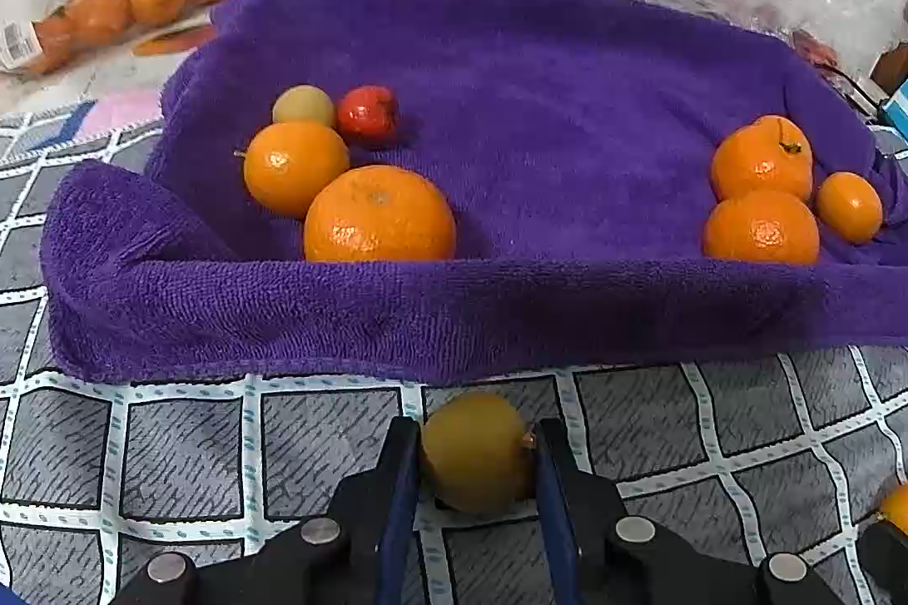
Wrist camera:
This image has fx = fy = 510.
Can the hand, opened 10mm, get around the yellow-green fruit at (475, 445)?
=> no
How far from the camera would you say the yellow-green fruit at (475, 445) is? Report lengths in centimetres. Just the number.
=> 10.5
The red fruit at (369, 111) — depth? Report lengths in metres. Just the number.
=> 0.170
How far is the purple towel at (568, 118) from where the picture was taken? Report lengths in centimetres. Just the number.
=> 21.4
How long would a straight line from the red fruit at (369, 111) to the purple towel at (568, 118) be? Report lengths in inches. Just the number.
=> 3.6
